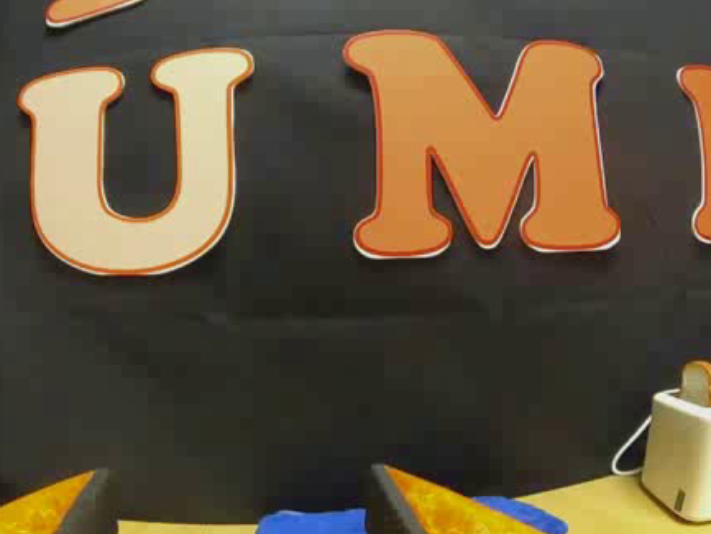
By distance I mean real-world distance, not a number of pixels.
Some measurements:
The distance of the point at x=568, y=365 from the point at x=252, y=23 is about 60.1 cm.
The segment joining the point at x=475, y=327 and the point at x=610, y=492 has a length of 33.6 cm.
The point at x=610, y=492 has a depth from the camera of 58.1 cm.
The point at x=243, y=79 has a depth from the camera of 54.4 cm.
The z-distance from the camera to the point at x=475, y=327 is 57.3 cm.
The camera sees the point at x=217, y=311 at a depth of 53.0 cm.
